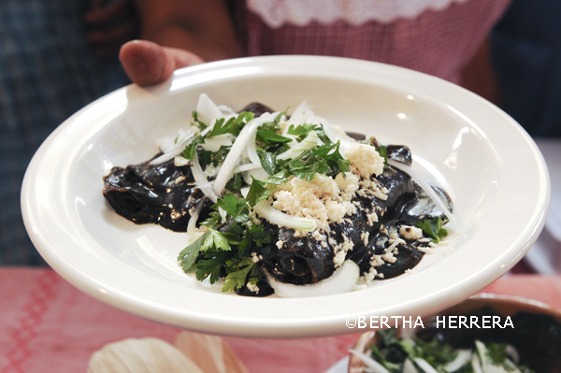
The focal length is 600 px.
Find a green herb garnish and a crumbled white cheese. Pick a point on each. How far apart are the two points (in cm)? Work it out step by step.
Green herb garnish: pixel (433, 228), depth ≈ 30.8 cm
Crumbled white cheese: pixel (313, 200), depth ≈ 28.7 cm
Offset in the image plane ≈ 6.5 cm
Depth offset = 30.8 - 28.7 = 2.1 cm
Distance = √(offset in the image plane² + depth offset²) = √(6.5² + 2.1²) = 6.8 cm
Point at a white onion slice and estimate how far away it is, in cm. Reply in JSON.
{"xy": [321, 287], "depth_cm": 27.6}
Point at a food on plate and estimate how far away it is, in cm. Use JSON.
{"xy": [282, 201], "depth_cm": 28.7}
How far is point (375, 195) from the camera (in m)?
0.312
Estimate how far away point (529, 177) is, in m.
0.293
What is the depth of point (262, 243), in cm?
28.6
